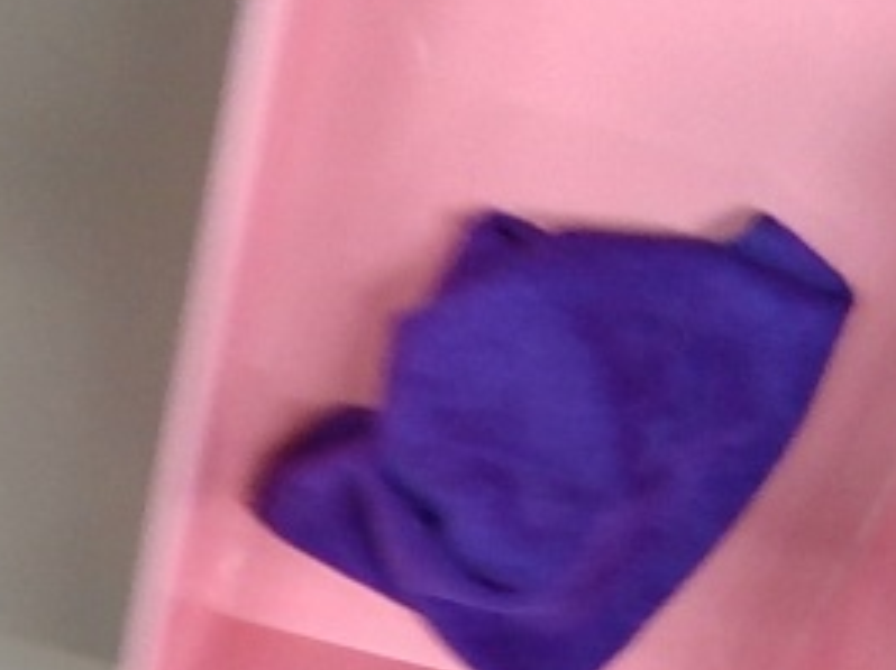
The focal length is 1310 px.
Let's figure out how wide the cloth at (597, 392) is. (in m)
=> 0.15 meters.
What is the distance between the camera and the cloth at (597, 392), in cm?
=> 40 centimeters.
